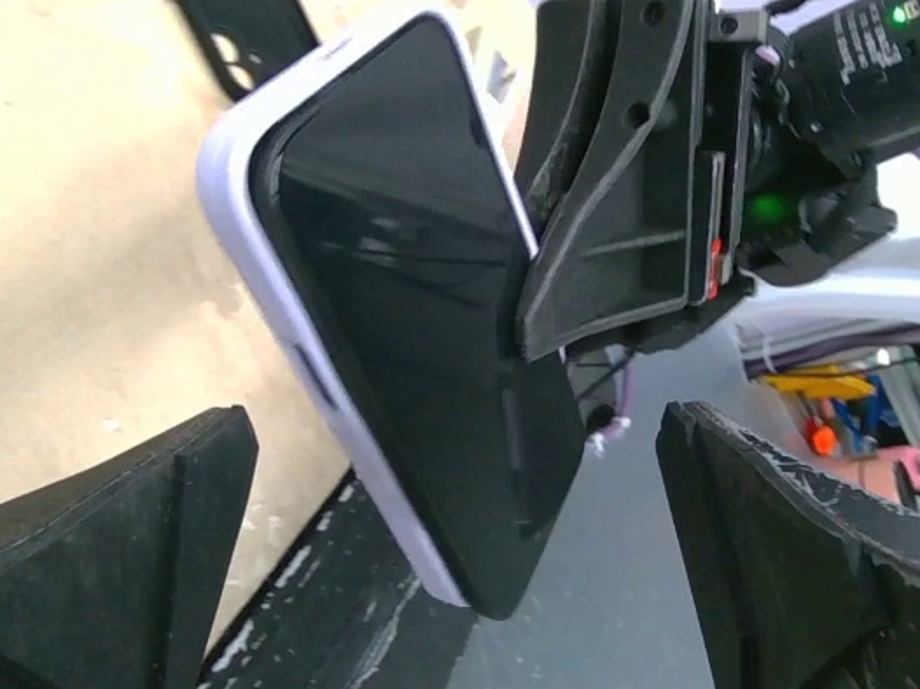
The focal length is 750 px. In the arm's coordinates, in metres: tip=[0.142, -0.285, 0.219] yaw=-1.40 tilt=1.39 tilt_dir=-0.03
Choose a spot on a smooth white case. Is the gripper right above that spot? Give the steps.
Smooth white case: at (284, 93)
Going straight down, the gripper lands at: (390, 438)
Error right in the picture ≈ -0.051 m
Error up in the picture ≈ 0.046 m
Picture right, in the arm's axes = (cos(yaw), sin(yaw)) = (cos(-1.40), sin(-1.40)) = (0.170, -0.985)
Picture up, in the arm's axes = (-sin(yaw), cos(yaw)) = (0.985, 0.170)
Move = error right × picture right + error up × picture up = -0.051 × (0.170, -0.985) + 0.046 × (0.985, 0.170) = (0.037, 0.058) m
Target = tip + move = (0.142, -0.285) + (0.037, 0.058) = (0.179, -0.227) m
Distance to move = √(0.037² + 0.058²) = 0.069 m
Lined up (within 0.02 m)? 0.069 ≥ 0.02, so no
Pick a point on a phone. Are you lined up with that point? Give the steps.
Phone: at (361, 201)
Going straight down, the gripper lands at: (390, 438)
Error right in the picture ≈ -0.027 m
Error up in the picture ≈ 0.038 m
Picture right, in the arm's axes = (cos(yaw), sin(yaw)) = (cos(-1.40), sin(-1.40)) = (0.170, -0.985)
Picture up, in the arm's axes = (-sin(yaw), cos(yaw)) = (0.985, 0.170)
Move = error right × picture right + error up × picture up = -0.027 × (0.170, -0.985) + 0.038 × (0.985, 0.170) = (0.033, 0.033) m
Target = tip + move = (0.142, -0.285) + (0.033, 0.033) = (0.175, -0.252) m
Distance to move = √(0.033² + 0.033²) = 0.047 m
Lined up (within 0.02 m)? 0.047 ≥ 0.02, so no
